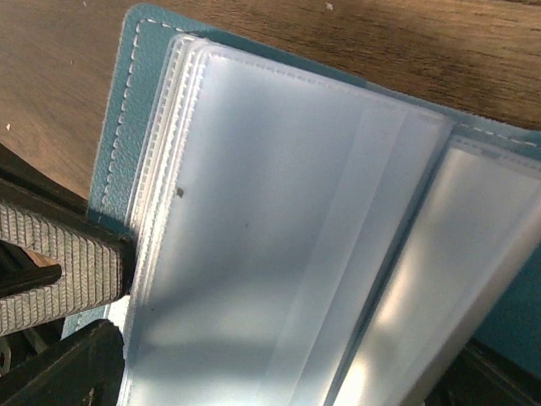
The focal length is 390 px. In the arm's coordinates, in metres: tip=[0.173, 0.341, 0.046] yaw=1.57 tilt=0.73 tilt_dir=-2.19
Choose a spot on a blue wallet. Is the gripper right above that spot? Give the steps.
Blue wallet: at (538, 324)
Spot straight below the gripper: (272, 344)
Offset right in the image ≈ 0.052 m
Offset up in the image ≈ 0.007 m
Image right, in the arm's axes = (cos(yaw), sin(yaw)) = (cos(1.57), sin(1.57)) = (0.001, 1.000)
Image up, in the arm's axes = (-sin(yaw), cos(yaw)) = (-1.000, 0.001)
Move = offset right · image right + offset up · image up = 0.052 · (0.001, 1.000) + 0.007 · (-1.000, 0.001) = (-0.007, 0.052) m
New position = tip + move = (0.173, 0.341) + (-0.007, 0.052) = (0.166, 0.393) m
Length of the move = √((-0.007)² + 0.052²) = 0.052 m
Lined up (within 0.02 m)? 0.052 ≥ 0.02, so no
